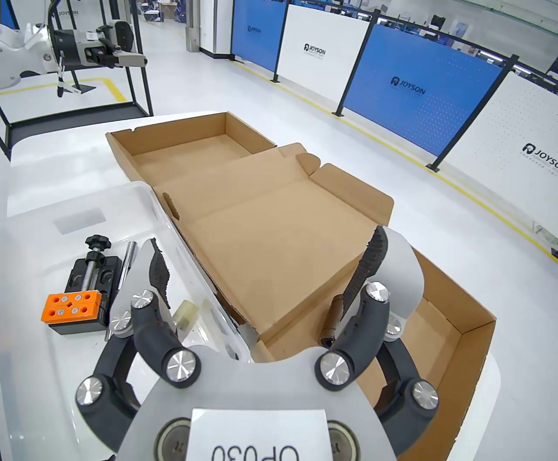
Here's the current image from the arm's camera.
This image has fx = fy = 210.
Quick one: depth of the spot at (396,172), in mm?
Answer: ~2137 mm.
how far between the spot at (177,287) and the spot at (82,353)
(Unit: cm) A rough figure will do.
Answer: ~13 cm.
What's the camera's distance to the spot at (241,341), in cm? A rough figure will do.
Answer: ~20 cm.
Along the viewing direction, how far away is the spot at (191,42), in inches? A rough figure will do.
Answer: ~160 in.
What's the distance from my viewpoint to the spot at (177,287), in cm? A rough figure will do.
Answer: ~32 cm.
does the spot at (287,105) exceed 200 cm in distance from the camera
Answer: Yep.
